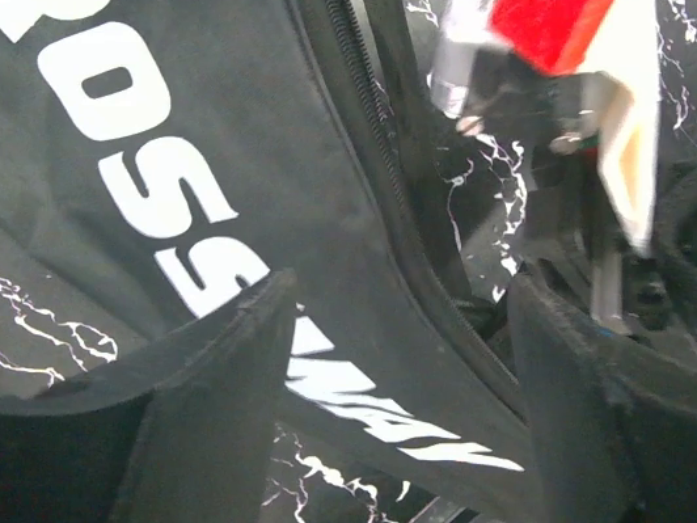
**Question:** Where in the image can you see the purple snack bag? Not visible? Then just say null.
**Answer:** null

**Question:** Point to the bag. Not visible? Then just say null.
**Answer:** 100,118

